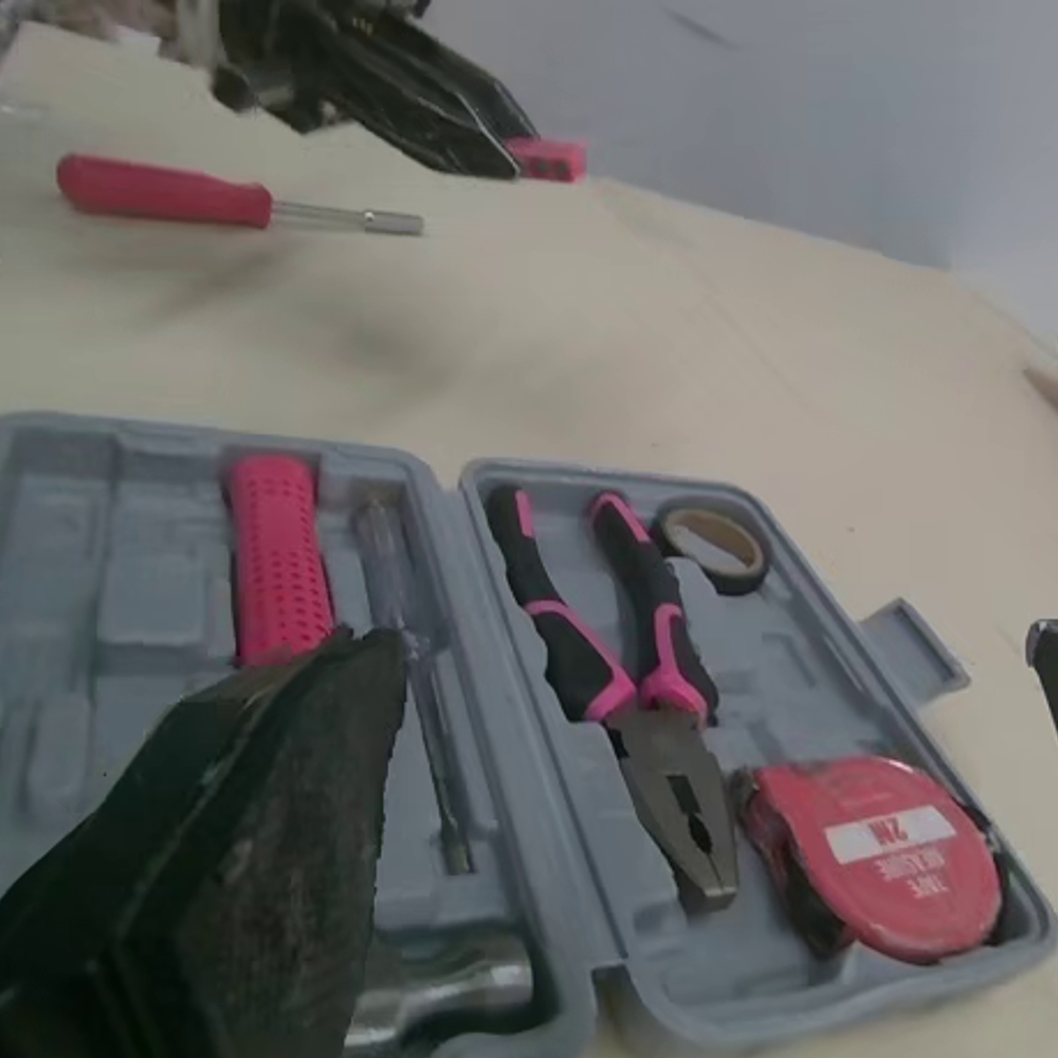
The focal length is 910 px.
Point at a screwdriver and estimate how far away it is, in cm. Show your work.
Position in the image: (102, 185)
Edges: (58, 179), (418, 234)
Size in the image = sqrt((418 - 58)^2 + (234 - 179)^2) = 364 px
Actual size: about 16.9 cm
Depth = focal length * actual size / size in the image = 910 * 16.9 / 364 = 42.2 cm
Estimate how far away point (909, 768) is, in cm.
25.0
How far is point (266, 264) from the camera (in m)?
0.41
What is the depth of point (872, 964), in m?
0.20
